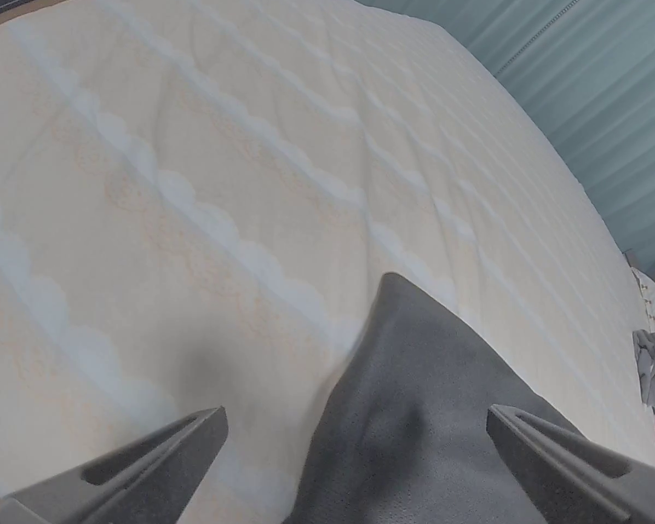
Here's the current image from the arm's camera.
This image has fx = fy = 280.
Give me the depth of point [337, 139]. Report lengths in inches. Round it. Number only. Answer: 8
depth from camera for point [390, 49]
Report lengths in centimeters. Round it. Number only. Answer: 39
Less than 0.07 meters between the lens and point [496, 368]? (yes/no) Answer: no
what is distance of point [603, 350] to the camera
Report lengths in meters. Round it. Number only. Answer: 0.32
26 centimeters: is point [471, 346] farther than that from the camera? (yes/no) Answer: no
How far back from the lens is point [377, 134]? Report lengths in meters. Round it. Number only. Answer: 0.24
